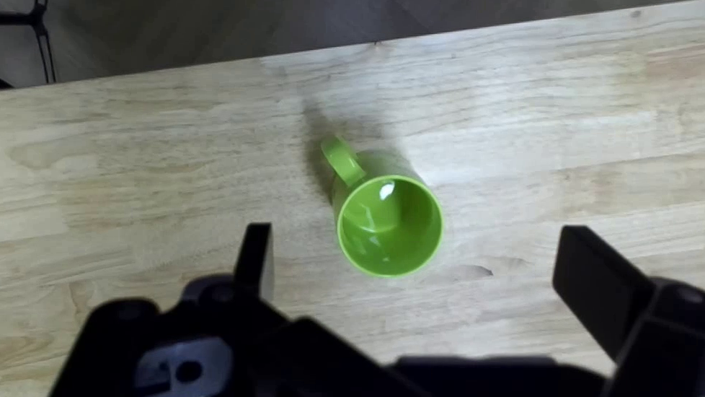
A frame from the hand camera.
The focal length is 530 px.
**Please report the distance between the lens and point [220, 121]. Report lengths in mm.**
About 475 mm

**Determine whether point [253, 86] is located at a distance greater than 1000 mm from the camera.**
No

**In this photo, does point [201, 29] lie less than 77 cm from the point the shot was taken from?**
No

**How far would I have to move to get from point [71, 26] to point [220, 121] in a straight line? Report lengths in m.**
About 0.811 m

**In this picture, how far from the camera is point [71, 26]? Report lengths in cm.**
About 106.7 cm

